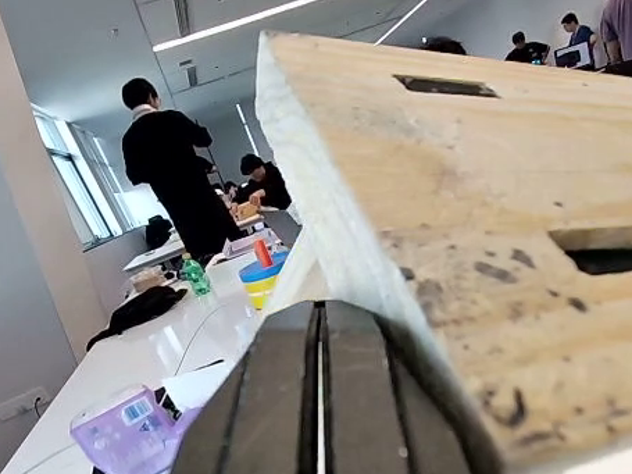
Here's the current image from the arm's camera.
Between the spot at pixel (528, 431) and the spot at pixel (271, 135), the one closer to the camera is the spot at pixel (528, 431).
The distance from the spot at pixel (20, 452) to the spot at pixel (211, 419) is 91.7 cm.
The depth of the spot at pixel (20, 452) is 72.4 cm.
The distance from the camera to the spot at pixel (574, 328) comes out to 7.6 cm.
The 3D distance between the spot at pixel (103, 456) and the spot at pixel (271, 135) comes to 53.2 cm.
